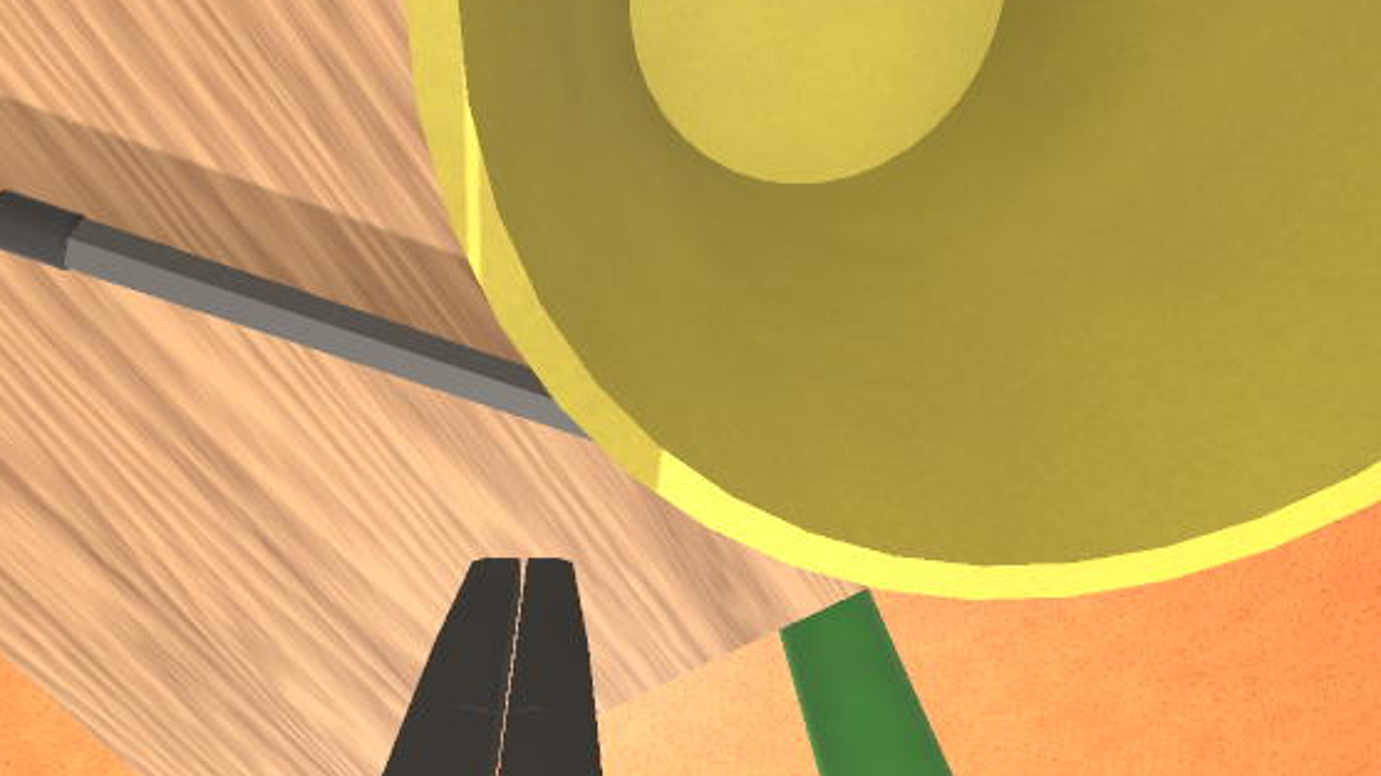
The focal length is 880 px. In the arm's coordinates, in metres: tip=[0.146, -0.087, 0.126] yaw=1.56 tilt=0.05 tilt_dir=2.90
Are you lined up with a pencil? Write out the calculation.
Pencil: at (264, 306)
Spot straight below the gripper: (543, 420)
Gap right in the picture ≈ -0.041 m
Gap up in the picture ≈ 0.024 m
Picture right, in the arm's axes = (cos(yaw), sin(yaw)) = (cos(1.56), sin(1.56)) = (0.011, 1.000)
Picture up, in the arm's axes = (-sin(yaw), cos(yaw)) = (-1.000, 0.011)
Move = gap right · picture right + gap up · picture up = -0.041 · (0.011, 1.000) + 0.024 · (-1.000, 0.011) = (-0.024, -0.041) m
New position = tip + move = (0.146, -0.087) + (-0.024, -0.041) = (0.122, -0.128) m
Length of the move = √((-0.024)² + (-0.041)²) = 0.048 m
Lined up (within 0.02 m)? 0.048 ≥ 0.02, so no
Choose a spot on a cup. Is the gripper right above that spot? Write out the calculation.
Cup: at (933, 229)
Spot straight below the gripper: (543, 420)
Gap right in the picture ≈ 0.051 m
Gap up in the picture ≈ 0.040 m
Picture right, in the arm's axes = (cos(yaw), sin(yaw)) = (cos(1.56), sin(1.56)) = (0.011, 1.000)
Picture up, in the arm's axes = (-sin(yaw), cos(yaw)) = (-1.000, 0.011)
Move = gap right · picture right + gap up · picture up = 0.051 · (0.011, 1.000) + 0.040 · (-1.000, 0.011) = (-0.039, 0.051) m
New position = tip + move = (0.146, -0.087) + (-0.039, 0.051) = (0.107, -0.036) m
Length of the move = √((-0.039)² + 0.051²) = 0.064 m
Lined up (within 0.02 m)? 0.064 ≥ 0.02, so no
